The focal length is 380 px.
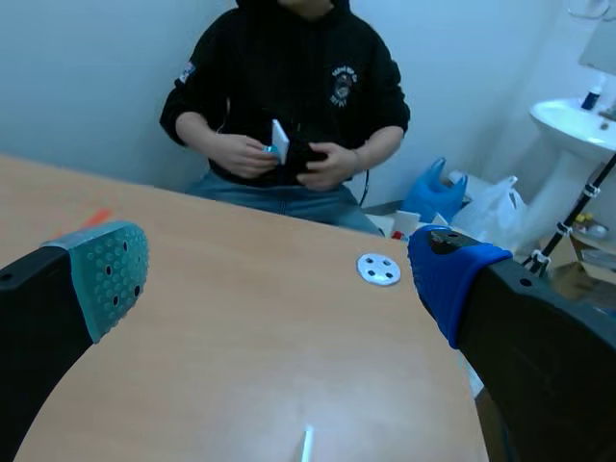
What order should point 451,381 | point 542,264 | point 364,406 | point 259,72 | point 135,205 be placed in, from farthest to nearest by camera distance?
point 542,264 > point 259,72 > point 135,205 > point 451,381 > point 364,406

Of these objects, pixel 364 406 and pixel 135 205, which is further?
pixel 135 205

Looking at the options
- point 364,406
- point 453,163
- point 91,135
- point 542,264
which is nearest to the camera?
point 364,406

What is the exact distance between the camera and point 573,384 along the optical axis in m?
0.065

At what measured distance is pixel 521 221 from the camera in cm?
166.8

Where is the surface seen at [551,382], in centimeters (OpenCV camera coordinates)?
(4.5, 2.9, 6.9)

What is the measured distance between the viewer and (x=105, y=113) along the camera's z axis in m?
1.037

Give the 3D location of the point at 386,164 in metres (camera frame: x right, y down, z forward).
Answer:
(0.373, -0.332, 1.936)

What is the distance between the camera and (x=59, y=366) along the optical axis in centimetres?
8.8

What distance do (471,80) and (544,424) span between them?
205.5cm

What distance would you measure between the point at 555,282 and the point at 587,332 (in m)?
1.997

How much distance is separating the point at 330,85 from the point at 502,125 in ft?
5.298

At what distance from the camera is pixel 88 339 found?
0.099 metres

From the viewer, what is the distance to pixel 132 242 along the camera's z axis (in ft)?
0.367

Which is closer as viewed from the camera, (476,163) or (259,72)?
(259,72)

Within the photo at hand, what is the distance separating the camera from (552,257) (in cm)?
178.3

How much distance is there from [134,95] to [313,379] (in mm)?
935

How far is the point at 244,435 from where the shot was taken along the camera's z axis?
0.382m

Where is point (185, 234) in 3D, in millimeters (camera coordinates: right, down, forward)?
(-208, 9, 610)

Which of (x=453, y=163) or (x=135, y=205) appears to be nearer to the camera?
(x=135, y=205)

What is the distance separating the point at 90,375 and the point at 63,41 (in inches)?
35.01

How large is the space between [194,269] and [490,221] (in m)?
1.499

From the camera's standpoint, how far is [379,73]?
94.1 cm
